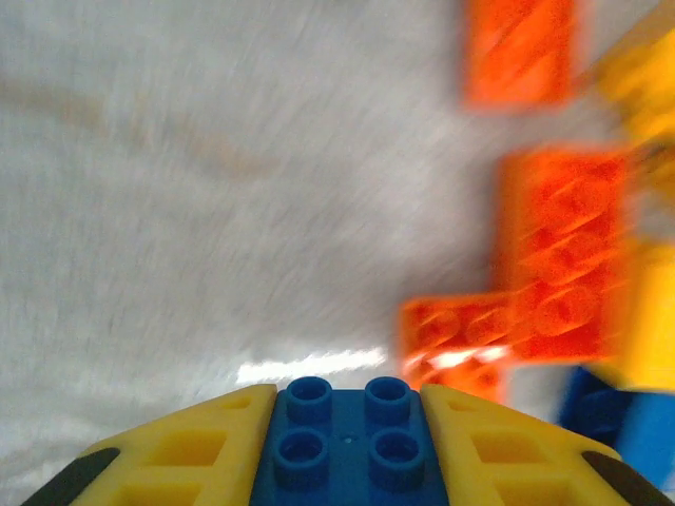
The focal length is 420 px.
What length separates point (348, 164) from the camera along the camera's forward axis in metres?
0.13

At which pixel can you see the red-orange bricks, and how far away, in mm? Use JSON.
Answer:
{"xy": [559, 254], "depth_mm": 123}

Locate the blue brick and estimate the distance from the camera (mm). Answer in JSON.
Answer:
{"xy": [348, 444], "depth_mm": 76}

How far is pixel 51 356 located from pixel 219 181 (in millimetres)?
81

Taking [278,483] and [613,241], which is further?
[613,241]

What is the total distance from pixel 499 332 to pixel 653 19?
10.7cm

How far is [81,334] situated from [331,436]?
0.333 ft

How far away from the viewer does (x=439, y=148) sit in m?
0.14

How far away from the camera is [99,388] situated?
0.14 metres

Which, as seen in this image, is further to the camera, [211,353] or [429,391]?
[211,353]

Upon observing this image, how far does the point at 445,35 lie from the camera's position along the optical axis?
13.0 cm

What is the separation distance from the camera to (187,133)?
0.13 m

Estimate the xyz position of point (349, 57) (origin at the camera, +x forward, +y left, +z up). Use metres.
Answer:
(0.128, -0.002, 0.061)

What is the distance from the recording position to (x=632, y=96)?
0.402ft

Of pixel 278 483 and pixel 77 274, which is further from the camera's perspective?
pixel 77 274

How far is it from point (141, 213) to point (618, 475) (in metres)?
0.13

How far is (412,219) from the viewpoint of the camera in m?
0.14

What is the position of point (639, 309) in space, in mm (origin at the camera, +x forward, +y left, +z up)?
(118, -86, -16)

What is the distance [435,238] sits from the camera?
140 mm
